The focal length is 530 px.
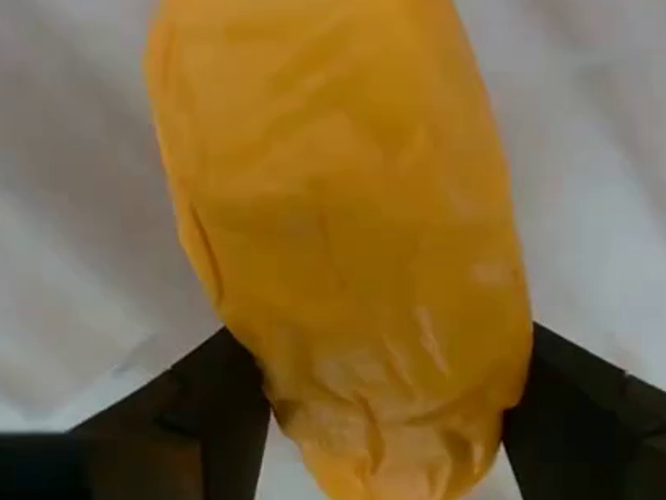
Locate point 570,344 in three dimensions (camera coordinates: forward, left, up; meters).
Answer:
(0.085, -0.038, -0.015)

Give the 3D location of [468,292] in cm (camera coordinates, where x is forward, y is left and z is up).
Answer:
(7.6, -1.9, -0.6)

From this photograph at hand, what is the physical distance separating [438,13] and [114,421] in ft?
0.214

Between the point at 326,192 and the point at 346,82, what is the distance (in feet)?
0.049

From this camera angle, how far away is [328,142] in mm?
70

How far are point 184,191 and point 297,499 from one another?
4.43 inches

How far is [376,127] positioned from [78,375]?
10.7cm

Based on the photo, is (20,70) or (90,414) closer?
(20,70)

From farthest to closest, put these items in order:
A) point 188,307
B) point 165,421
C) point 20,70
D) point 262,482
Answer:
point 262,482 > point 188,307 > point 20,70 > point 165,421

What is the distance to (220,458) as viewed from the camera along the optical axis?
0.224 feet

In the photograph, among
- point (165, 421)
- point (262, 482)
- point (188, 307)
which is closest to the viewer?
point (165, 421)

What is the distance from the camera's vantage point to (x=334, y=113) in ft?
0.229

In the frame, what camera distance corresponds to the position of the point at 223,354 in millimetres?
80

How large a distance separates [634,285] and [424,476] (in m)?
0.080

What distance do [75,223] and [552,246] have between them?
0.361ft

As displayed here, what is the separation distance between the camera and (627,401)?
0.216 feet

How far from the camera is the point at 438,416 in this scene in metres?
0.081

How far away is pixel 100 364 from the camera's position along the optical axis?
0.133m

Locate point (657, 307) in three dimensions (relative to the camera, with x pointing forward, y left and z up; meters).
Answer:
(0.133, -0.082, -0.014)

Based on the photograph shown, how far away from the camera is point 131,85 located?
0.106m

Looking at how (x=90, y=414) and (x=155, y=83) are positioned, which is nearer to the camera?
(x=155, y=83)

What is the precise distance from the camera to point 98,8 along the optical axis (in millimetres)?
100

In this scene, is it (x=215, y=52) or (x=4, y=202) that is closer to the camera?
(x=215, y=52)
